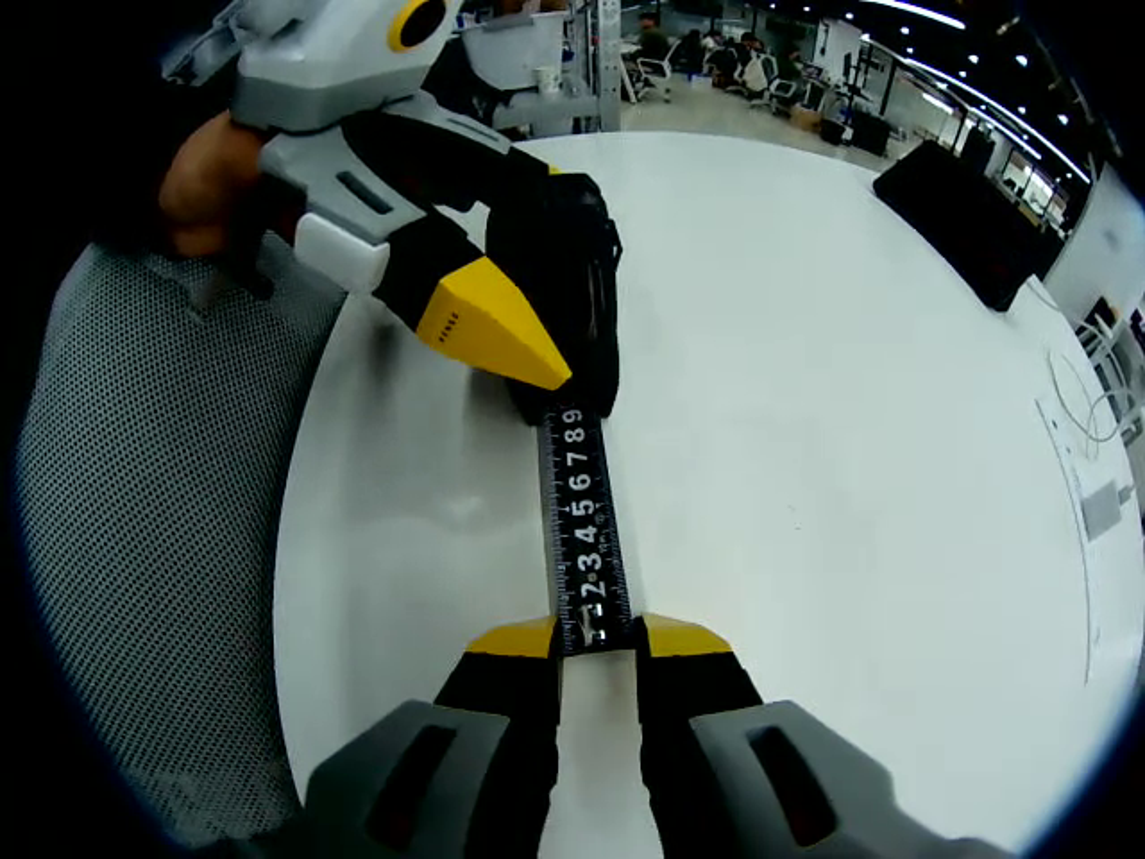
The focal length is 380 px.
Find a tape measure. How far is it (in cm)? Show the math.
Pixel: (585, 564)
Endpoints: (546, 534), (615, 523)
Size in pixels = √((615 - 546)² + (534 - 523)²) = 70 px
Physical size ≈ 2.4 cm
Distance from the camera = focal length · physical size / size in pixels = 380 · 2.4 / 70 = 13.0 cm
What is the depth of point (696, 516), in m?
0.141
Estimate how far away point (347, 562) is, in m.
0.137
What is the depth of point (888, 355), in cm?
17.5
